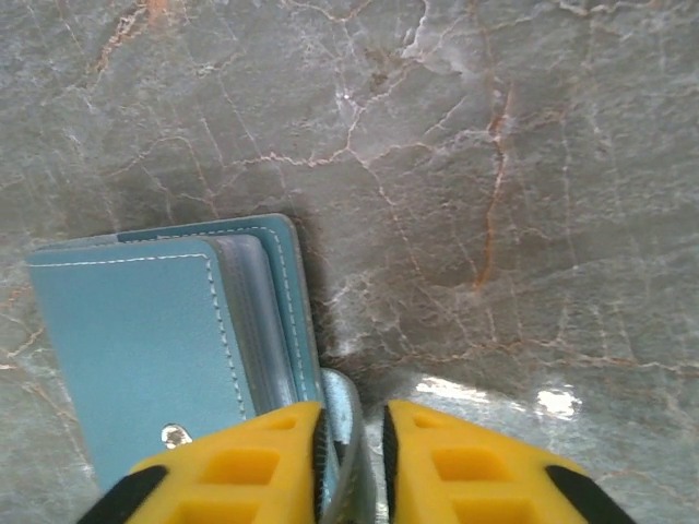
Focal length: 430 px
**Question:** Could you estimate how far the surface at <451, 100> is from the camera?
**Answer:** Approximately 0.088 m.

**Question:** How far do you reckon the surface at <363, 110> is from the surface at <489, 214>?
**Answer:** Close to 0.036 m.

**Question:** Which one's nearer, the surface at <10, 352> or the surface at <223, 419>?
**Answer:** That would be the surface at <223, 419>.

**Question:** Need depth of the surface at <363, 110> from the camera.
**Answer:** Estimated at 0.094 m.

